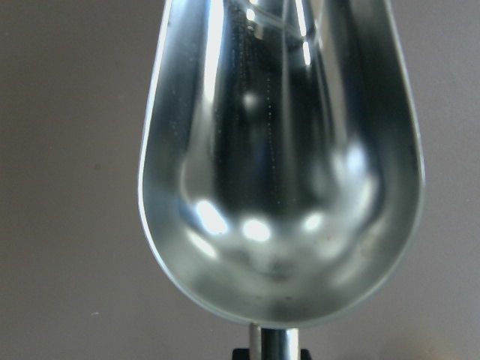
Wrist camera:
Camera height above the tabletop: 25.7 cm
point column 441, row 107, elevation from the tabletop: 0.0 cm
